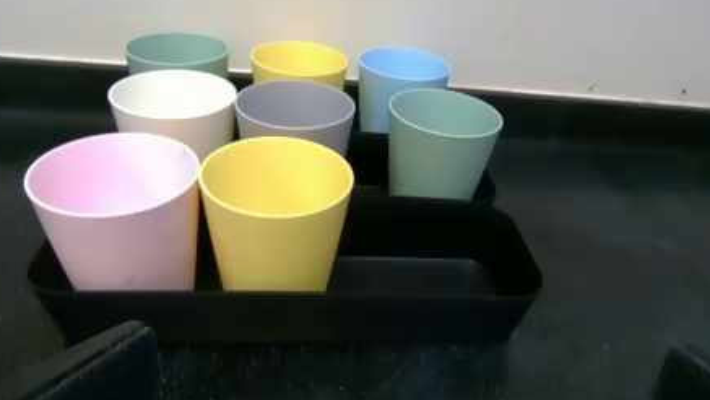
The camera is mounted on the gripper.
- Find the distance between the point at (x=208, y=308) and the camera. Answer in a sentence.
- From the viewpoint of this photo, the point at (x=208, y=308) is 0.255 m away.
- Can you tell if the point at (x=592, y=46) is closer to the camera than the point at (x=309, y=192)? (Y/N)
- N
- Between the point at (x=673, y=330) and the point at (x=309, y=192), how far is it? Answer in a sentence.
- Measured in 3D, the distance from the point at (x=309, y=192) to the point at (x=673, y=330) is 0.238 m.
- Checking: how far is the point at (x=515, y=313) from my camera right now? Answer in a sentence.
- The point at (x=515, y=313) has a depth from the camera of 0.272 m.
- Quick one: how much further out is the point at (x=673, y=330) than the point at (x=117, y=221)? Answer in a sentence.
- Along the depth axis, the point at (x=673, y=330) lies beyond the point at (x=117, y=221) by 0.089 m.
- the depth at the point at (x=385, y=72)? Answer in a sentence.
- By my estimate, the point at (x=385, y=72) is 0.439 m from the camera.
